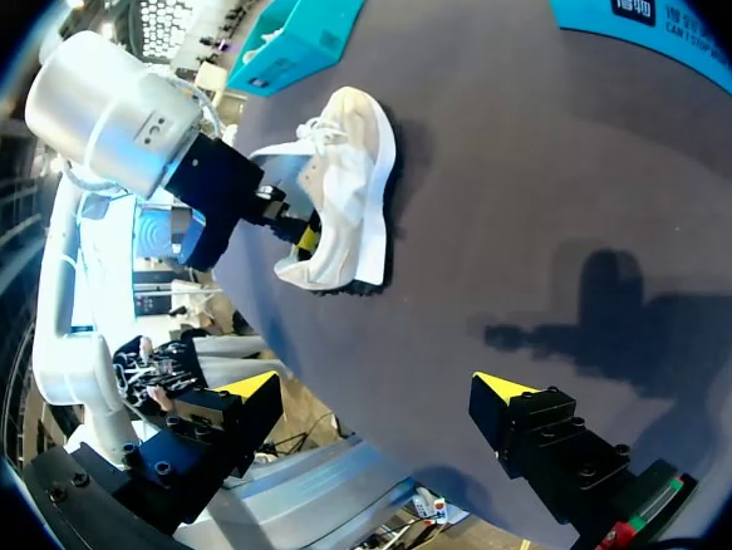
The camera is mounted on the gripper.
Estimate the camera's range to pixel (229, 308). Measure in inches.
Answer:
126.8 in.
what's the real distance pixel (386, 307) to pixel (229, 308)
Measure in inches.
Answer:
136.6 in.
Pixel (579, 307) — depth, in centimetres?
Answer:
18.0 cm.
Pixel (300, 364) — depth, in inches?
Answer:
19.0 in.
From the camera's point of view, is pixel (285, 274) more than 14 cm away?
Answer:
Yes.
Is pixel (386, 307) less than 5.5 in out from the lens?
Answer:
No.
